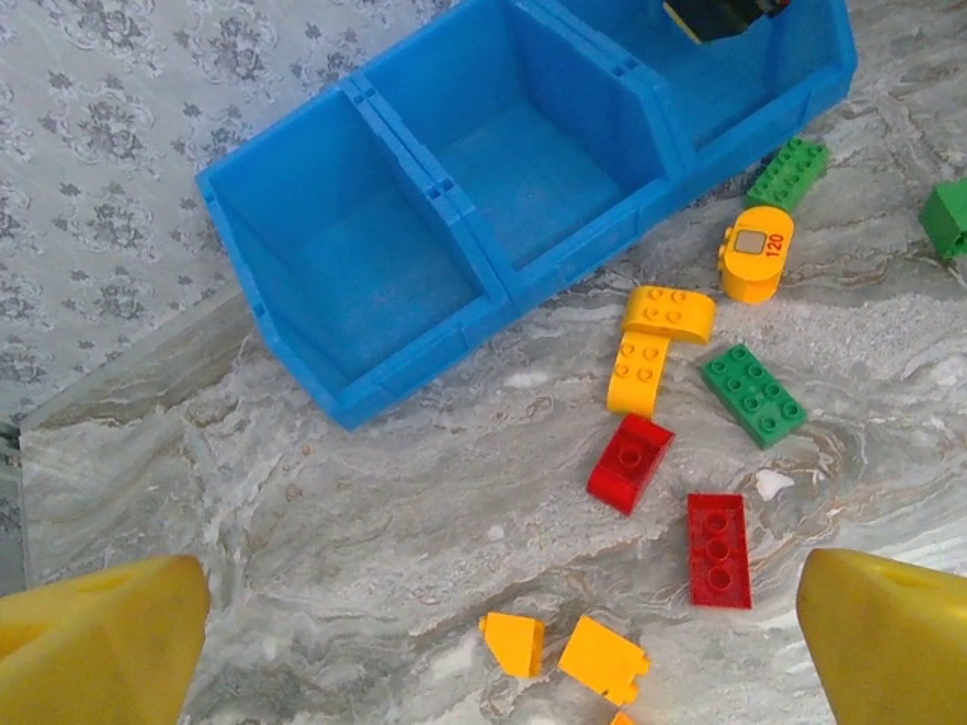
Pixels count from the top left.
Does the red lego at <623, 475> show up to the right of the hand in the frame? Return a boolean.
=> True
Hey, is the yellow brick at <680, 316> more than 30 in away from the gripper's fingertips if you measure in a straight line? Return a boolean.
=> False
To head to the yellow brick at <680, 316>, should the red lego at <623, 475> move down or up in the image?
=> up
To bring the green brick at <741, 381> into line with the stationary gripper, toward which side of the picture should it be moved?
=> left
